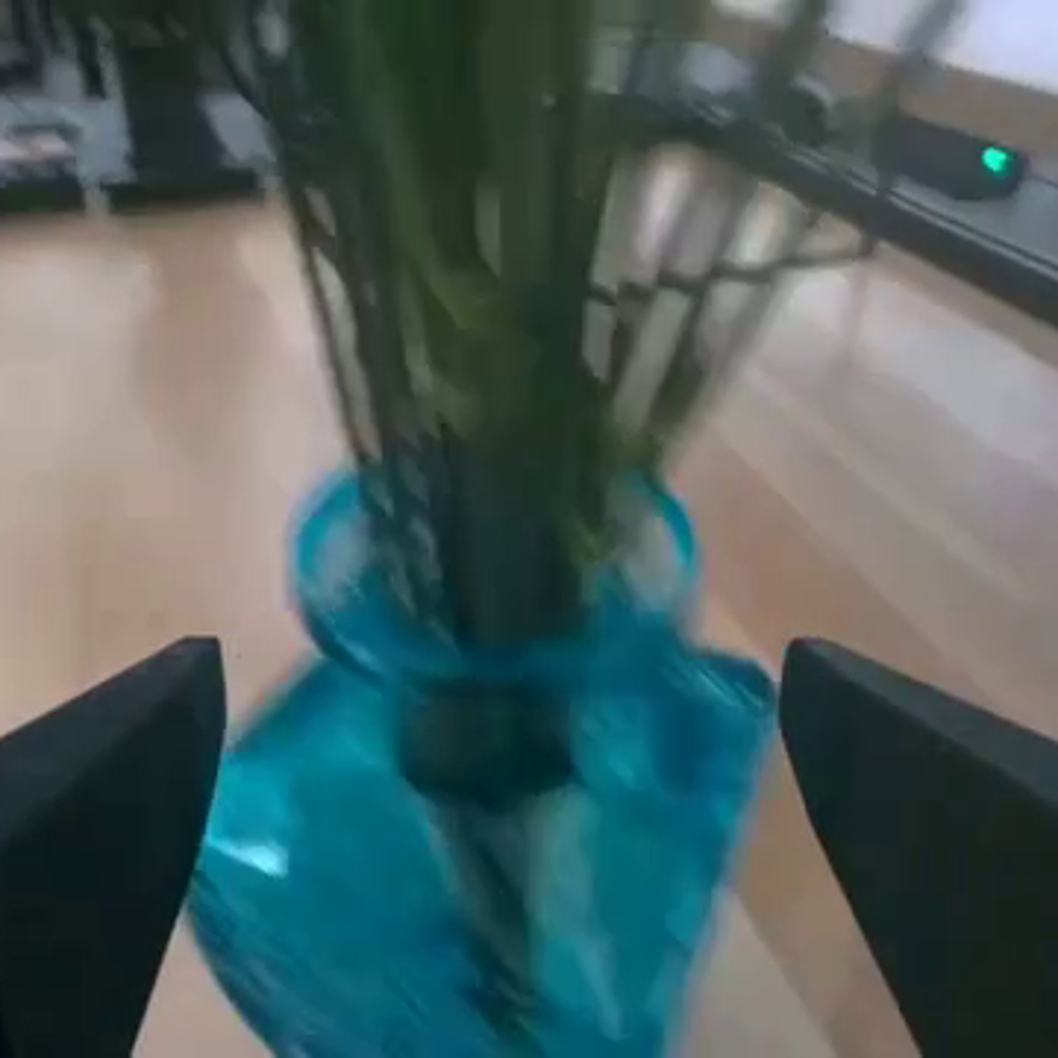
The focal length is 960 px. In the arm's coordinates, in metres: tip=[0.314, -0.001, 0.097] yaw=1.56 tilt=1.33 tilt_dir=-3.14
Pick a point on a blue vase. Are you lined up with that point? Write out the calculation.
Blue vase: at (424, 927)
Going straight down, the gripper lands at: (521, 690)
Gap right in the picture ~ -0.013 m
Gap up in the picture ~ -0.008 m
Picture right, in the arm's axes = (cos(yaw), sin(yaw)) = (cos(1.56), sin(1.56)) = (0.011, 1.000)
Picture up, in the arm's axes = (-sin(yaw), cos(yaw)) = (-1.000, 0.011)
Move = gap right * picture right + gap up * picture up = -0.013 * (0.011, 1.000) + (-0.008) * (-1.000, 0.011) = (0.008, -0.013) m
Goal = tip + move = (0.314, -0.001) + (0.008, -0.013) = (0.322, -0.014) m
Distance to move = sqrt(0.008**2 + (-0.013)**2) = 0.015 m
Lined up (within 0.02 m)? 0.015 < 0.02, so yes
